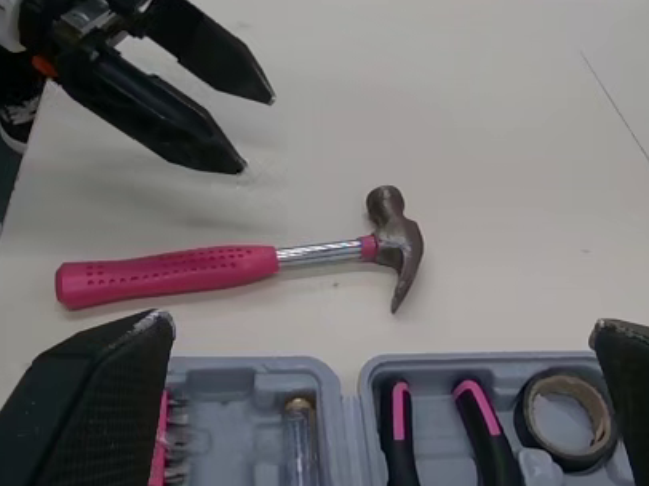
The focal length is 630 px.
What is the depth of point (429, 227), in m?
0.34
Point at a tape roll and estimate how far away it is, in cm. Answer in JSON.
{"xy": [571, 382], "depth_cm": 27.2}
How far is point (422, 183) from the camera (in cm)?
36.4
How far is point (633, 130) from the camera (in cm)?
42.8
